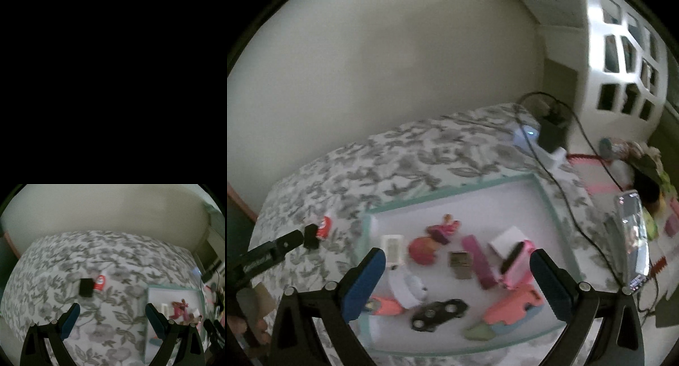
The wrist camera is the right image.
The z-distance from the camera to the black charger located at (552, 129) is 0.246 meters.
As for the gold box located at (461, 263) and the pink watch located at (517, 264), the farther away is the pink watch.
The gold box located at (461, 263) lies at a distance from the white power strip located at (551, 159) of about 0.254 meters.
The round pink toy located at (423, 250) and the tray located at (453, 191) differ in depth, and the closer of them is the round pink toy.
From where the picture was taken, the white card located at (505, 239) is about 0.210 meters away.
